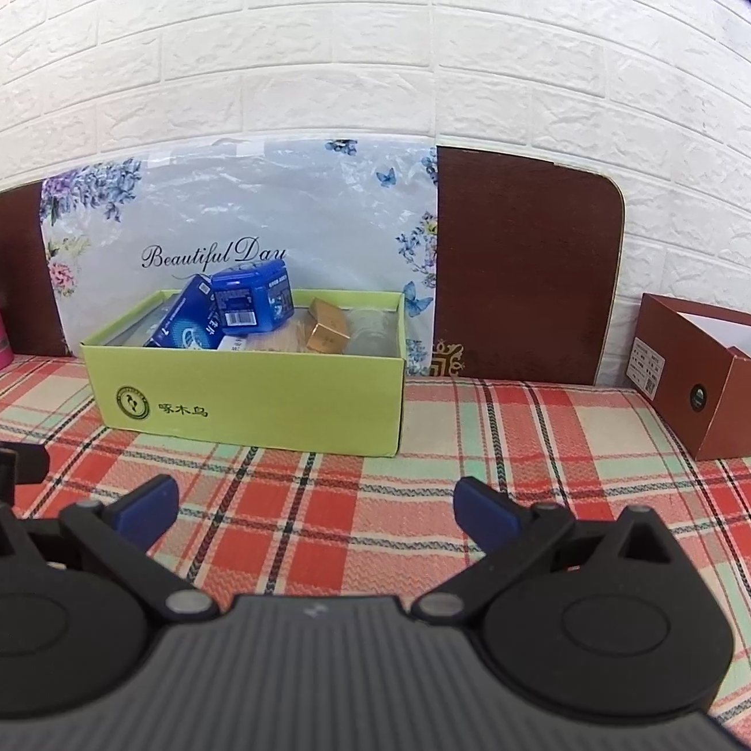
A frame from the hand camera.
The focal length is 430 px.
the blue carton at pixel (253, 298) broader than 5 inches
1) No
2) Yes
1) No
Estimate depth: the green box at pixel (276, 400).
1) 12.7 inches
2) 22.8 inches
1) 12.7 inches
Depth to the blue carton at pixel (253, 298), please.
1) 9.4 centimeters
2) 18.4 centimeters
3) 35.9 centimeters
3) 35.9 centimeters
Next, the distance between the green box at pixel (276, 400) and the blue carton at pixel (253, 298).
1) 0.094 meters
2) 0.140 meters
1) 0.094 meters
